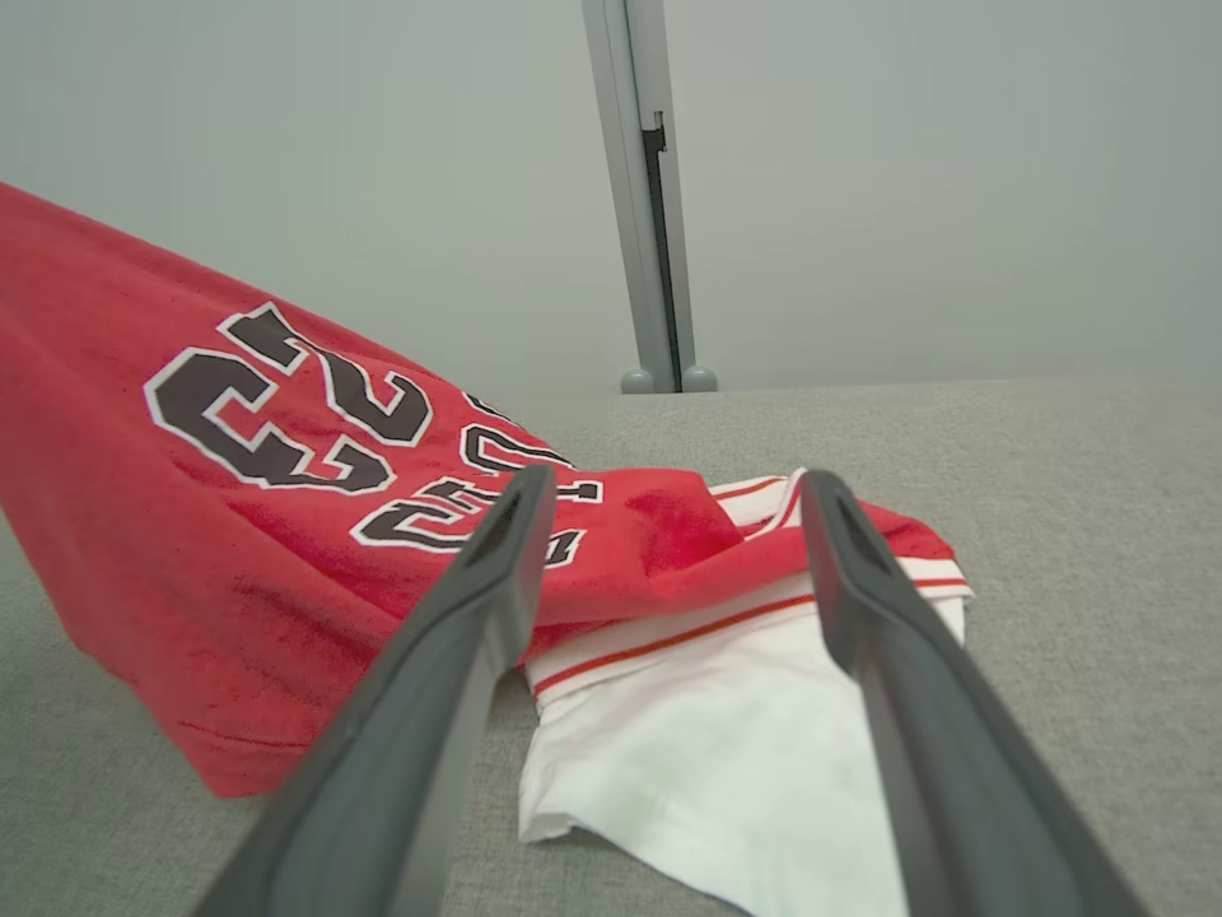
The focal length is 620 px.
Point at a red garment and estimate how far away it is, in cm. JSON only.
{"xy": [245, 473], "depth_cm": 19.6}
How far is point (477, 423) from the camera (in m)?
0.28
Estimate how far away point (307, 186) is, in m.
0.63
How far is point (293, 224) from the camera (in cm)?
65.3
